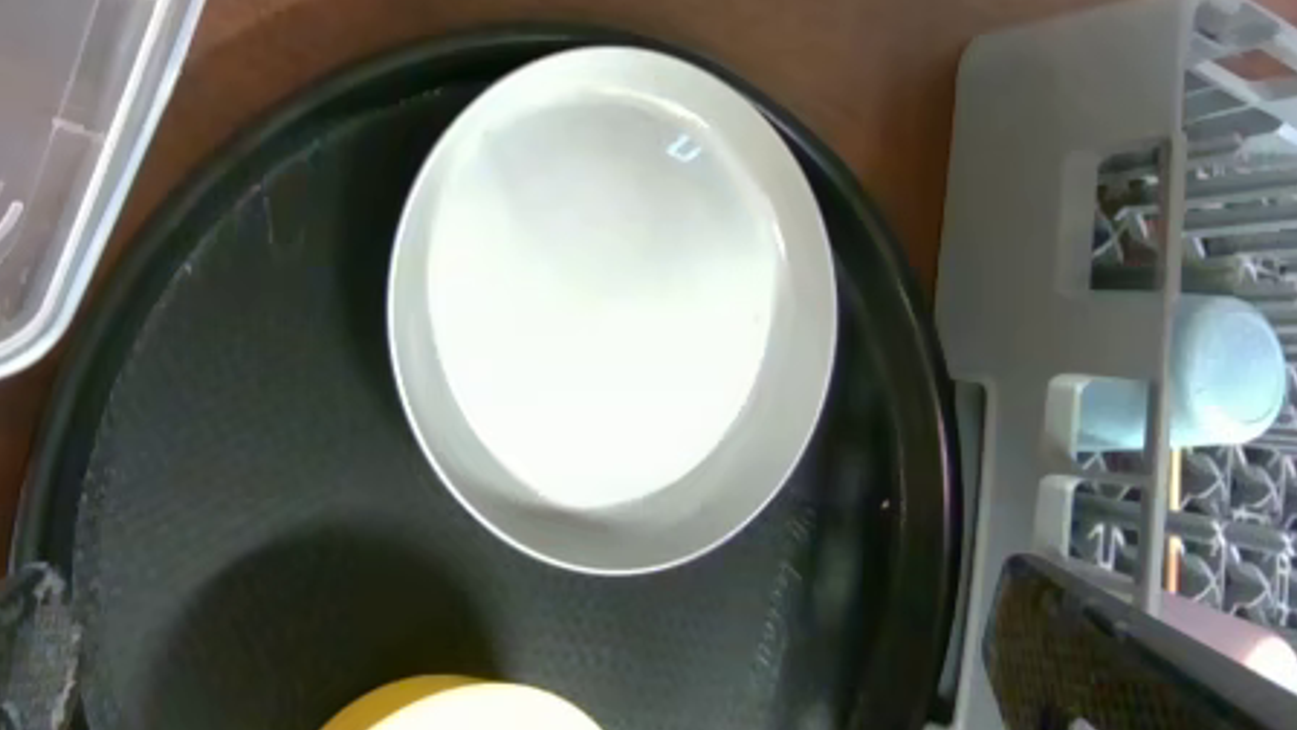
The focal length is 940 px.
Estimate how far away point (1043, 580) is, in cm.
8.6
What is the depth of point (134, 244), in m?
0.277
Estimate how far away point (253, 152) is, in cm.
29.5
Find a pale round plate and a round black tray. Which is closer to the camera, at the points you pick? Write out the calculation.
Pale round plate: pixel (612, 265), depth ≈ 35.6 cm
Round black tray: pixel (279, 557), depth ≈ 29.6 cm
Compare the depths: 29.6 < 35.6
Closer to the camera: round black tray
